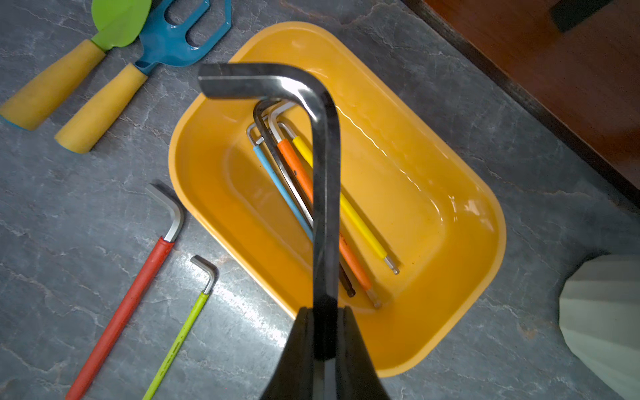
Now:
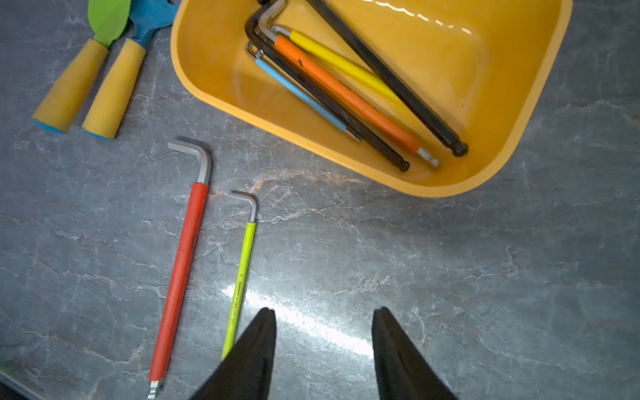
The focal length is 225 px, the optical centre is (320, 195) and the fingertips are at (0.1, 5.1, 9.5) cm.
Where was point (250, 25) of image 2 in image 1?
[259, 108]
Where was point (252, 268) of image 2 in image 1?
[194, 331]
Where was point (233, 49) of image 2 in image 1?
[236, 125]
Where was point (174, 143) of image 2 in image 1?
[150, 190]
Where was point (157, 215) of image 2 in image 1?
[115, 247]
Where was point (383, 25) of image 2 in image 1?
[375, 167]
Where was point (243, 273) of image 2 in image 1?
[184, 335]
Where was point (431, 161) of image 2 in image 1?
[374, 301]
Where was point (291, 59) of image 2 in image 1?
[288, 165]
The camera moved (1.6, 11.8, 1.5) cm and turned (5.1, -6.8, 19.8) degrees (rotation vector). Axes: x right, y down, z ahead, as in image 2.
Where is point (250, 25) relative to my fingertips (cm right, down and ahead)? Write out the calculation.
In image 1: (259, 108)
Lens distortion: small
Corrected for the turn = (259, 108) rotated by (-5.1, 6.8, -19.8) degrees = (267, 152)
Shift in y = 152 - 25 = 127 px
Pixels from centre = 152 - 195 = -43 px
Depth = (focal length · move down - pixels from centre · move ahead) / shift = (225 · 11.8 - (-43) · 1.5) / 127 = (2655 - (-64.5)) / 127 = 2719.5 / 127 = 21.4 cm
Right of the camera ≈ -6.7 cm
Down from the camera ≈ -15.1 cm
From the fingertips = (right, down, depth) - fingertips = (-6.7, -15.1, 21.4) - (0.1, 5.1, 9.5) = (-6.8, -20.2, 11.9) cm
Would closing now pinch that exact spot? no
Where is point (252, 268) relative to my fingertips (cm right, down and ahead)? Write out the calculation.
In image 1: (194, 331)
Lens distortion: small
Corrected for the turn = (194, 331) rotated by (-5.1, 6.8, -19.8) degrees = (276, 384)
Shift in y = 384 - 268 = 116 px
Pixels from centre = 384 - 195 = 189 px
Depth = (focal length · move down - pixels from centre · move ahead) / shift = (225 · 11.8 - 189 · 1.5) / 116 = (2655 - 283.5) / 116 = 2371.5 / 116 = 20.4 cm
Right of the camera ≈ -6.2 cm
Down from the camera ≈ 6.2 cm
From the fingertips = (right, down, depth) - fingertips = (-6.2, 6.2, 20.4) - (0.1, 5.1, 9.5) = (-6.3, 1.1, 10.9) cm
Would closing now pinch that exact spot? no
